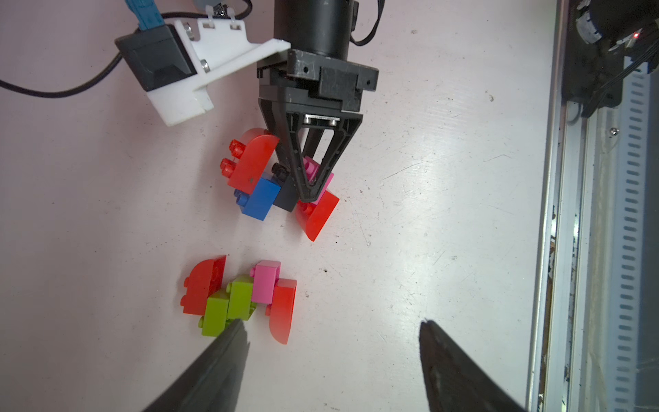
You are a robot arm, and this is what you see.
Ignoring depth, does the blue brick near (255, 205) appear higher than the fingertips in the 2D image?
yes
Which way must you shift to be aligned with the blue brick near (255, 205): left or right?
left
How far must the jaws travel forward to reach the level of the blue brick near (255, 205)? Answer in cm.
11.5
